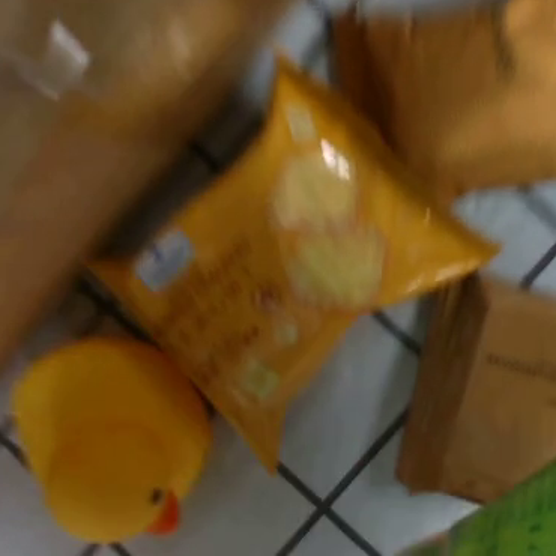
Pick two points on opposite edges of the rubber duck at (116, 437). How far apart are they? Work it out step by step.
Real span ≈ 4.6 cm
Opposite edges: (26, 462), (207, 413)
Span in the image = √((207 - 26)² + (462 - 413)²) = 188 px
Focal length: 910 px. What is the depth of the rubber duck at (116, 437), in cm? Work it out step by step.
Depth = focal length · real span / span in the image = 910 · 4.6 / 188 = 22.3 cm
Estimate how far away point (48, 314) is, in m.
0.250
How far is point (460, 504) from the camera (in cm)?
24.6
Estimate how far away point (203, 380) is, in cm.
22.9
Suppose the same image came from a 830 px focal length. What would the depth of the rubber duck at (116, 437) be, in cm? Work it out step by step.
Depth = focal length · real span / span in the image = 830 · 4.6 / 188 = 20.3 cm
